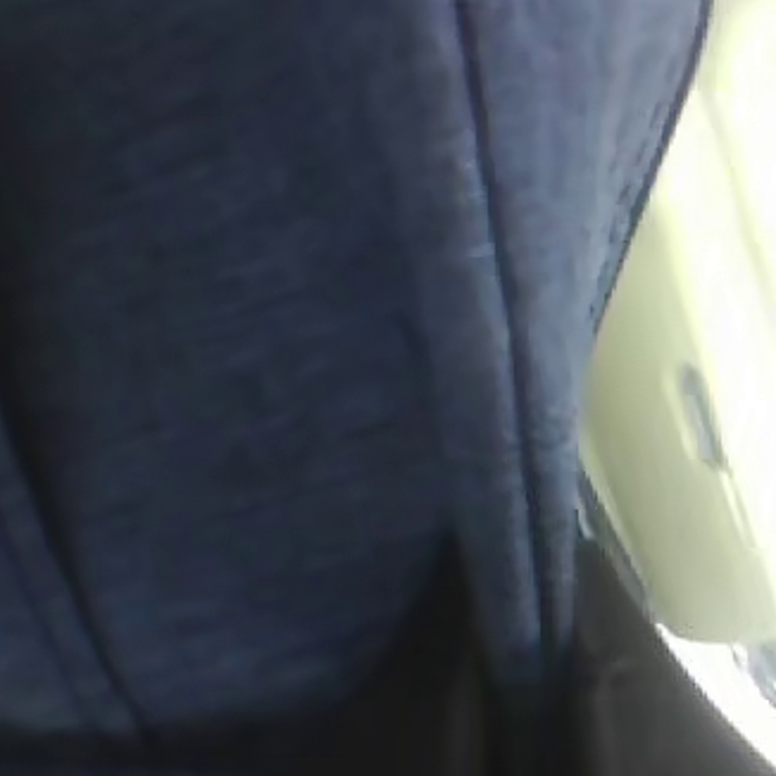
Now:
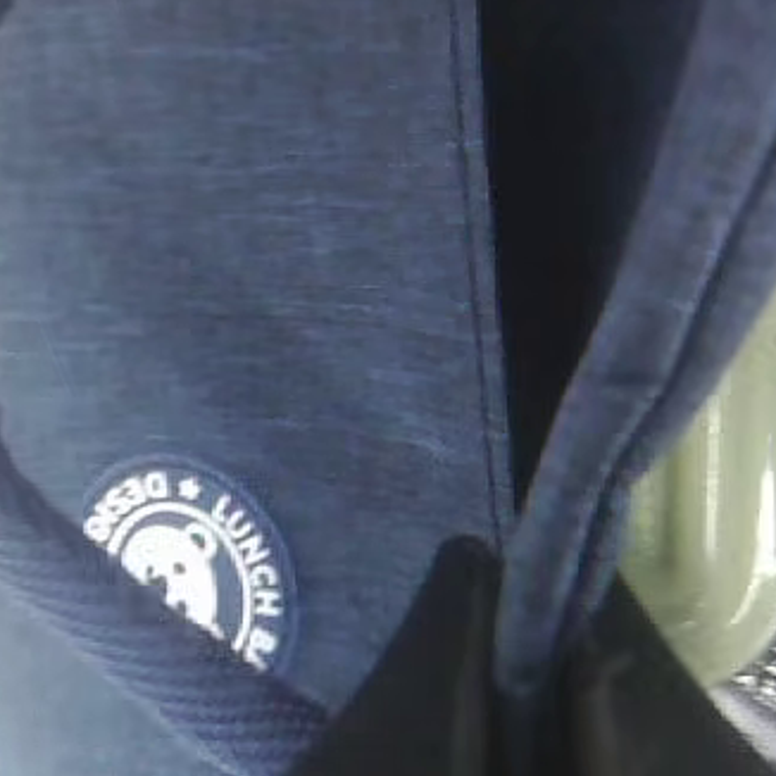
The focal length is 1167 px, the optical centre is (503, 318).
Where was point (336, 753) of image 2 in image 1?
on the gripper
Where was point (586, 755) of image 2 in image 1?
on the gripper
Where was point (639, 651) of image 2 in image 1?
on the gripper
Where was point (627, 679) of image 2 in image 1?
on the gripper
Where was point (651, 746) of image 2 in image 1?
on the gripper
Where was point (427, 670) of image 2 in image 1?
on the gripper
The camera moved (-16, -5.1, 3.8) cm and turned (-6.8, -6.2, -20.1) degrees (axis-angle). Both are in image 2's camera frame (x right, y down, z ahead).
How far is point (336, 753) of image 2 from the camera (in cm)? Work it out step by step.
Match in image 1: it moves with the camera, so can't triangulate
Depth by eye ≈ 7.9 cm
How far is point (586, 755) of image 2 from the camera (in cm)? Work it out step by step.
Match in image 1: it moves with the camera, so can't triangulate
Depth by eye ≈ 8.0 cm
